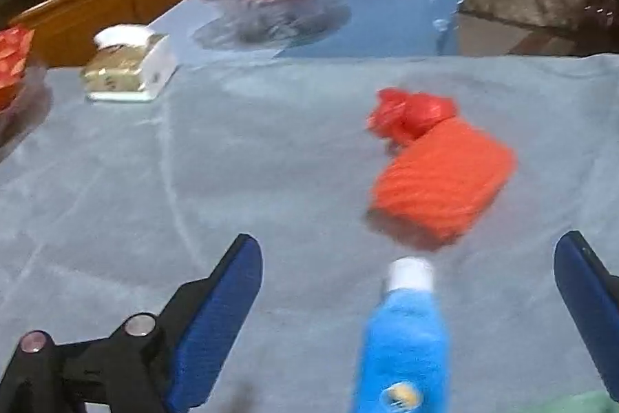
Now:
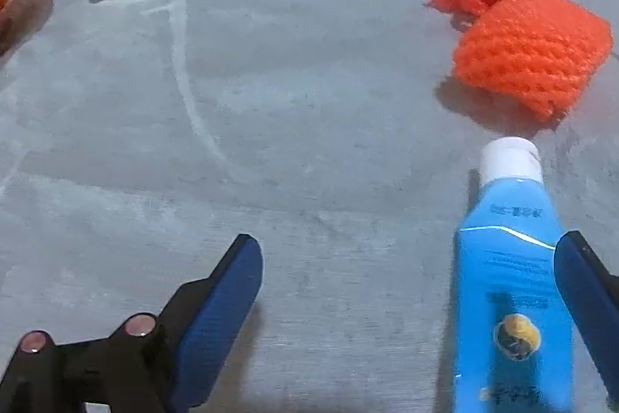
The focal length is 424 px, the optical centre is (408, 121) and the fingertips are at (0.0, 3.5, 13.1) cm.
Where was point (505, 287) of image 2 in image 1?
[397, 364]
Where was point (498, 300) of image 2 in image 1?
[391, 373]
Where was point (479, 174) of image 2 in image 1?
[386, 283]
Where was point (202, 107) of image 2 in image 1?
[186, 219]
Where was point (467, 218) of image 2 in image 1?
[374, 317]
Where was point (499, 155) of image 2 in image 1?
[400, 271]
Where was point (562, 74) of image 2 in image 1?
[456, 207]
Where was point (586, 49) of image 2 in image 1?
[479, 183]
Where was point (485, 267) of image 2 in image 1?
[383, 351]
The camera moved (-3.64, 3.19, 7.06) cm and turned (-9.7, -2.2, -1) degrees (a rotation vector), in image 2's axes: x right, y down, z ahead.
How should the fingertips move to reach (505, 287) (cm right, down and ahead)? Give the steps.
In image 1: (397, 364)
Lens distortion: too large to triangulate
Estimated depth: about 14.1 cm
Right of the camera: about 3.5 cm
Down from the camera: about 5.9 cm
Offset = (right, down, depth) - fingertips = (3.5, 5.9, 14.1) - (0.0, 3.5, 13.1) = (3.5, 2.4, 1.0) cm
If I closed now, would that point be between the fingertips? no
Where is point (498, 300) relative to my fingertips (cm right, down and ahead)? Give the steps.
In image 1: (391, 373)
Lens distortion: too large to triangulate
Estimated depth: about 13.8 cm
Right of the camera: about 3.2 cm
Down from the camera: about 6.3 cm
Offset = (right, down, depth) - fingertips = (3.2, 6.3, 13.8) - (0.0, 3.5, 13.1) = (3.2, 2.8, 0.7) cm
If I closed now, would that point be between the fingertips? no
